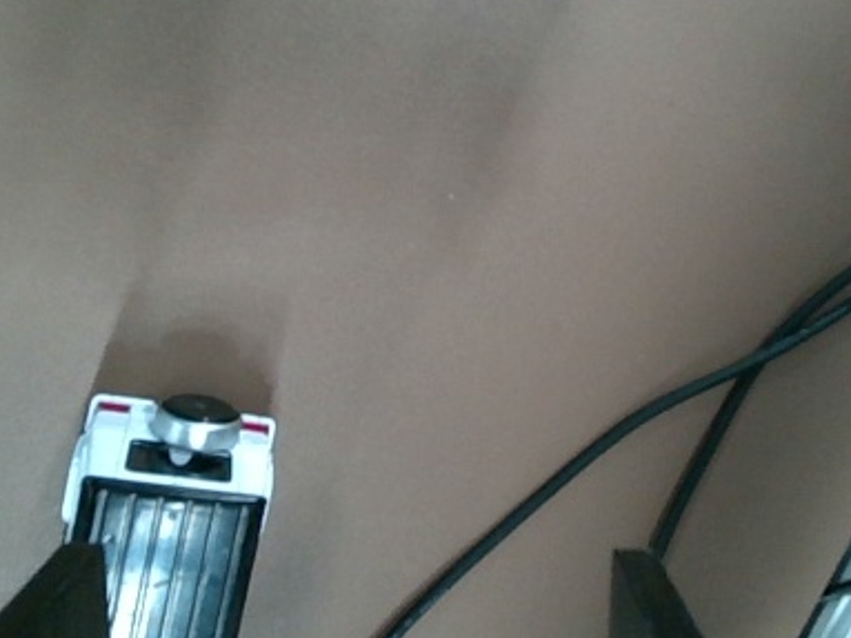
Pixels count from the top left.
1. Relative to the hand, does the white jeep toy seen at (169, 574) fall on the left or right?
To line up with the white jeep toy seen at (169, 574), the gripper must shift left.
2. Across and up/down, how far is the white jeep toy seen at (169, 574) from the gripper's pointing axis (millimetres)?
To line the gripper up with the white jeep toy seen at (169, 574) in its own frame, it should move 55 millimetres to the left and 30 millimetres down.
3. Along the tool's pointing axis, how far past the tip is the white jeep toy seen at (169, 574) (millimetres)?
Moving straight along its axis, the tool tip reaches the level of the white jeep toy seen at (169, 574) after 57 millimetres.
